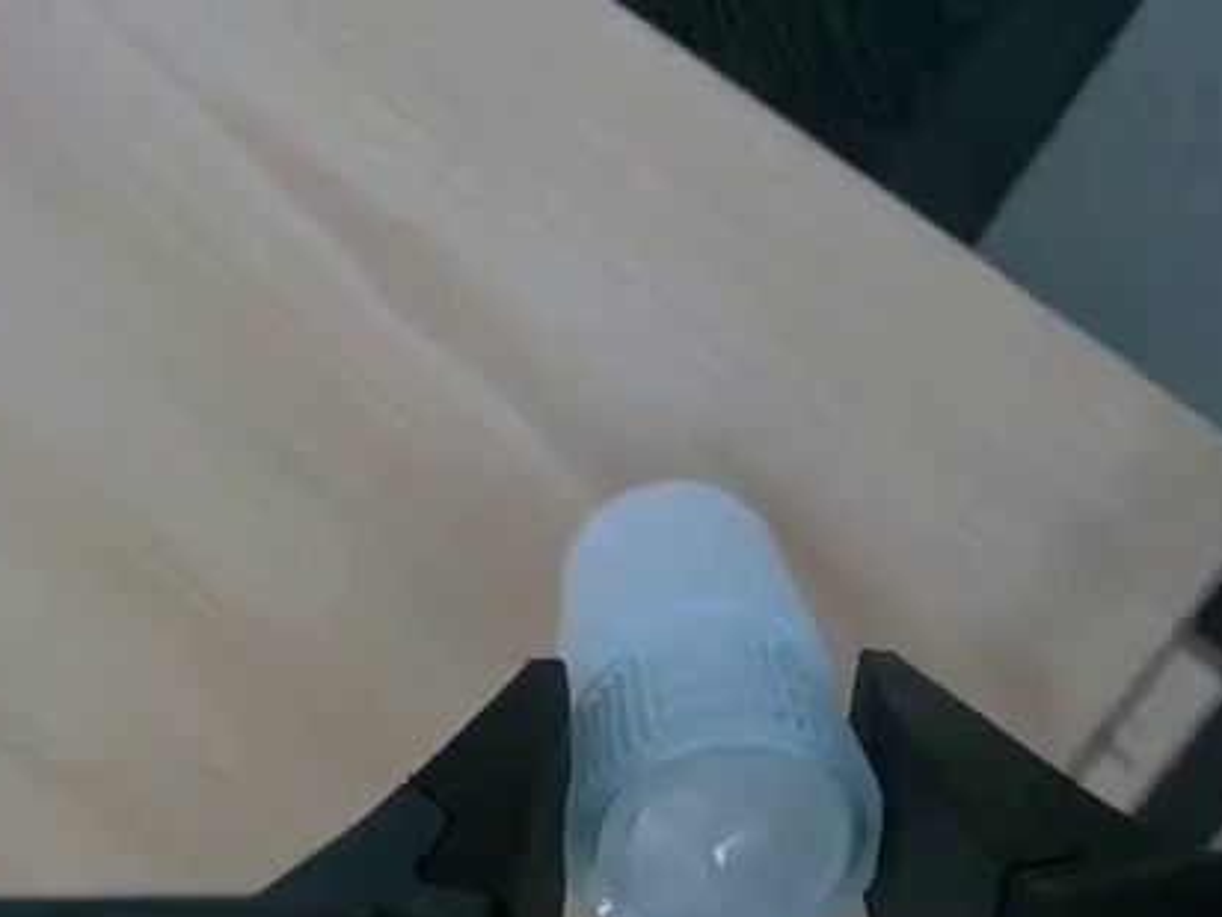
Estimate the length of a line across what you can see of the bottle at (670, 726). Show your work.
Actual size ~ 2.6 cm
Endpoints: (574, 731), (843, 719)
Size in the image = sqrt((843 - 574)**2 + (731 - 719)**2) = 269 px
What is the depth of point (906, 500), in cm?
15.3
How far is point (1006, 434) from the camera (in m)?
0.152
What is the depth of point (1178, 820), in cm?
12.3
